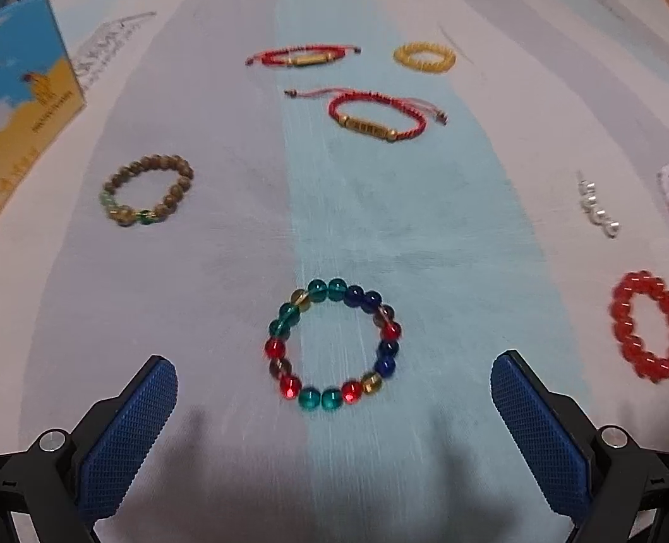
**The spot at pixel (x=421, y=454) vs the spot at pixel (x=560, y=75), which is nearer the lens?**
The spot at pixel (x=421, y=454)

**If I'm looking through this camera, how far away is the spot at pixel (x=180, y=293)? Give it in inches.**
7.4 inches

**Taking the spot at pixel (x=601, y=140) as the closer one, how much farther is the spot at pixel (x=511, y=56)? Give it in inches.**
3.1 inches

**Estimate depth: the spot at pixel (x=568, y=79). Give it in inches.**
13.3 inches

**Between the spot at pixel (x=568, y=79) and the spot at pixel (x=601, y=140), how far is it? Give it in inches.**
4.6 inches

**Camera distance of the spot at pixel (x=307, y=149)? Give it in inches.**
9.7 inches

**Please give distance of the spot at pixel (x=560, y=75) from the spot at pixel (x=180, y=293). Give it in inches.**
16.9 inches

